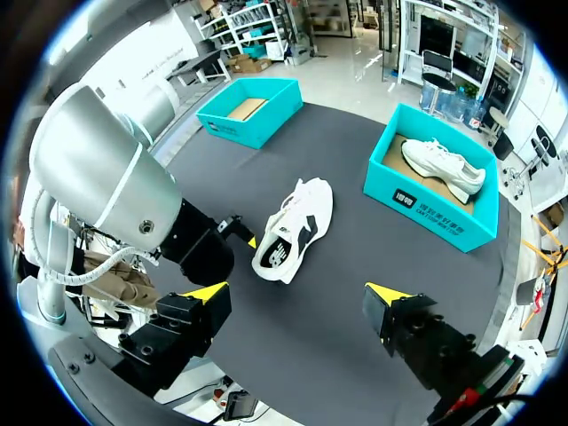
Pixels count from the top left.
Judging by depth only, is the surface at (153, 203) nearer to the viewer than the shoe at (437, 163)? Yes
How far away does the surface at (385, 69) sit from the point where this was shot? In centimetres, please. Around 203.3 centimetres
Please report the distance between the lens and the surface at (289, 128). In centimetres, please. Around 65.6 centimetres
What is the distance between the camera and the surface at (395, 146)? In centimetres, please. Around 52.9 centimetres
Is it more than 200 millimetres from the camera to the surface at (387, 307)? No
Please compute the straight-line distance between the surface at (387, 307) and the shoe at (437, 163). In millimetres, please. Around 520 millimetres
